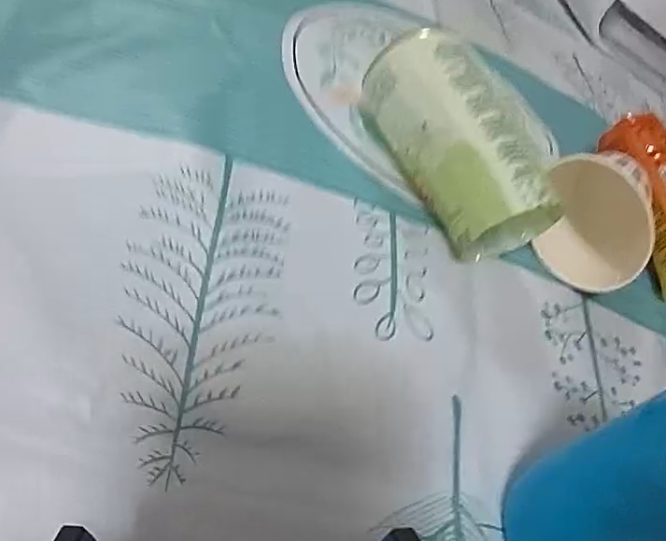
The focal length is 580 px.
Can you estimate how far the spot at (121, 494) is from the spot at (581, 480), in cm? Answer: 16.8
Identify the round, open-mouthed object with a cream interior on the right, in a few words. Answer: A cup lying on its side
When you look at this photo, can you tell me which of the two, the spot seen at (611, 499) or the spot at (333, 320), is positioned farther away from the camera that took it? Answer: spot at (333, 320)
What is the direct line distance between the spot seen at (611, 499) and the spot at (333, 320), in cm? Answer: 13.9
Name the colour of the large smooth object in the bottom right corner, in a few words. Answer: Bright blue
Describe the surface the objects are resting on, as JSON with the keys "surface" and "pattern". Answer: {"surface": "tablecloth or similar covering", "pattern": "white and teal areas with plant drawings"}
Do you think the spot at (493, 462) or the spot at (482, 246) is closer to the camera? Answer: spot at (493, 462)
